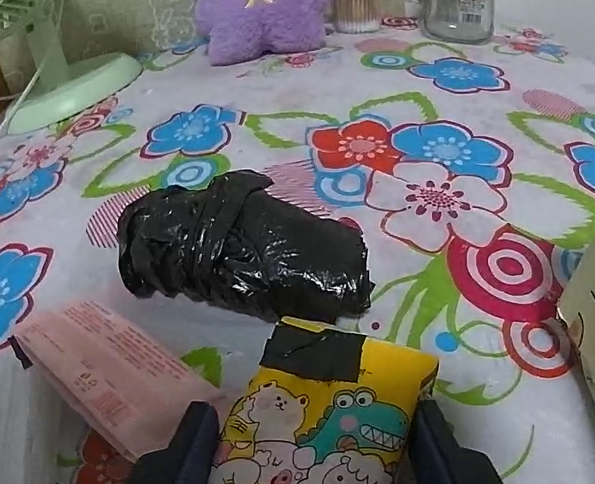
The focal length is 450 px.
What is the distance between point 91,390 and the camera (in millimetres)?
128

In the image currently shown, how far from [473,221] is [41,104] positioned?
1.396ft

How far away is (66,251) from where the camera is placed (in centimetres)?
22.3

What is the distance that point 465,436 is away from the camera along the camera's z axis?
12.2 cm

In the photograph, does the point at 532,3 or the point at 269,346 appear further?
the point at 532,3

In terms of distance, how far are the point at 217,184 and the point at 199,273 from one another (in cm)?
3.8

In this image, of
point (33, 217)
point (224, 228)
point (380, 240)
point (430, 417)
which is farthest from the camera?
point (33, 217)

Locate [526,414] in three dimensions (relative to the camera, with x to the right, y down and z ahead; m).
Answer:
(0.074, 0.054, 0.124)

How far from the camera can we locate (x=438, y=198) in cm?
21.2

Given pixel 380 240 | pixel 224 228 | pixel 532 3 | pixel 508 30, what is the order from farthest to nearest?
pixel 532 3
pixel 508 30
pixel 380 240
pixel 224 228

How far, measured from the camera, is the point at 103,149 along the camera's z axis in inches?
12.54

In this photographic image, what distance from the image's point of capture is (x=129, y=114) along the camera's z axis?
366 mm

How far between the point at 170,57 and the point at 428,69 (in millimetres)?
307

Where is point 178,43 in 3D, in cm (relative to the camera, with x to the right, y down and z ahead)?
(-15.7, -26.8, 54.4)

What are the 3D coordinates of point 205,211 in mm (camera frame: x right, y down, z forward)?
(-36, -12, 171)

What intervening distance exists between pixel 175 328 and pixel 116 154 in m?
0.186

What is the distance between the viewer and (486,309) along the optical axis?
0.159 m

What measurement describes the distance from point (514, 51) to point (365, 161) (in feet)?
0.950

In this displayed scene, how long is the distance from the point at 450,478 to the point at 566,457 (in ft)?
0.207

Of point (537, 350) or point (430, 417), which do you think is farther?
point (537, 350)

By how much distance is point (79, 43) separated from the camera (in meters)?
0.523

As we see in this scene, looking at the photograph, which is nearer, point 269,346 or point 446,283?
point 269,346

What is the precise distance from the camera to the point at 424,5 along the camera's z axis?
42.1 cm
